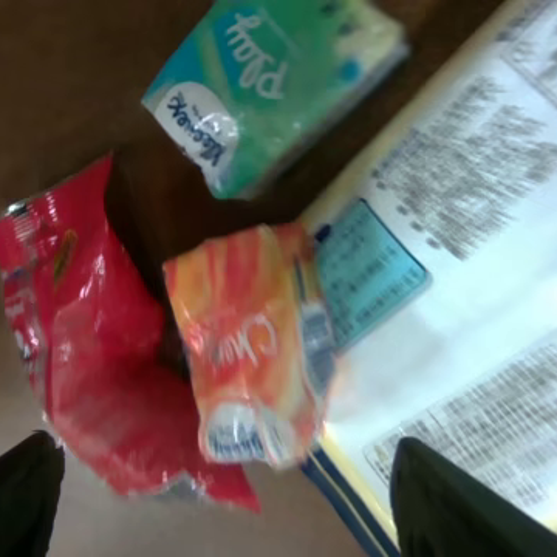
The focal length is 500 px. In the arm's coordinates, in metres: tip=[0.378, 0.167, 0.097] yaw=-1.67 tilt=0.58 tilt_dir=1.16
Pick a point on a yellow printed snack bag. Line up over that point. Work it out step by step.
Yellow printed snack bag: at (252, 322)
Going straight down, the gripper lands at: (357, 332)
Gap right in the picture ≈ -0.025 m
Gap up in the picture ≈ 0.007 m
Picture right, in the arm's axes = (cos(yaw), sin(yaw)) = (cos(-1.67), sin(-1.67)) = (-0.099, -0.995)
Picture up, in the arm's axes = (-sin(yaw), cos(yaw)) = (0.995, -0.099)
Move = gap right × picture right + gap up × picture up = -0.025 × (-0.099, -0.995) + 0.007 × (0.995, -0.099) = (0.009, 0.024) m
Target = tip + move = (0.378, 0.167) + (0.009, 0.024) = (0.387, 0.191) m
Length of the move = √(0.009² + 0.024²) = 0.026 m
Lined up to begin with (within 0.02 m)? 0.026 ≥ 0.02, so no
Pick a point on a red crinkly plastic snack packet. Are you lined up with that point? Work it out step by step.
Red crinkly plastic snack packet: at (81, 308)
Going straight down, the gripper lands at: (357, 332)
Gap right in the picture ≈ -0.100 m
Gap up in the picture ≈ -0.003 m
Picture right, in the arm's axes = (cos(yaw), sin(yaw)) = (cos(-1.67), sin(-1.67)) = (-0.099, -0.995)
Picture up, in the arm's axes = (-sin(yaw), cos(yaw)) = (0.995, -0.099)
Move = gap right × picture right + gap up × picture up = -0.100 × (-0.099, -0.995) + (-0.003) × (0.995, -0.099) = (0.007, 0.100) m
Target = tip + move = (0.378, 0.167) + (0.007, 0.100) = (0.385, 0.267) m
Length of the move = √(0.007² + 0.100²) = 0.100 m
Lined up (within 0.02 m)? 0.100 ≥ 0.02, so no
